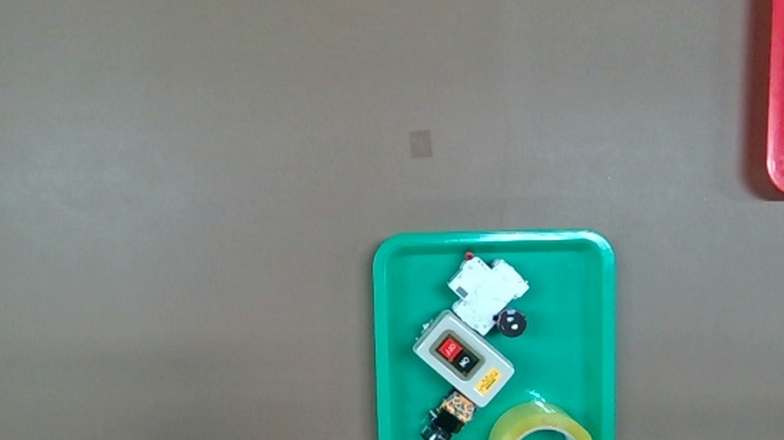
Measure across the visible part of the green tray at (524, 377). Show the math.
True size ~ 26.6 cm
Opposite edges: (377, 381), (614, 376)
Size in the image = sqrt((614 - 377)**2 + (381 - 376)**2) = 237 px
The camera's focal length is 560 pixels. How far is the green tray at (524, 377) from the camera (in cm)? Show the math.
Depth = focal length * true size / size in the image = 560 * 26.6 / 237 = 62.9 cm
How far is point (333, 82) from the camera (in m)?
0.607
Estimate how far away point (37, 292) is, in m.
0.623
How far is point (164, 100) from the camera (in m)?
0.608
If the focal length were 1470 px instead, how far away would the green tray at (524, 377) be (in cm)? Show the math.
Depth = focal length * true size / size in the image = 1470 * 26.6 / 237 = 165.0 cm
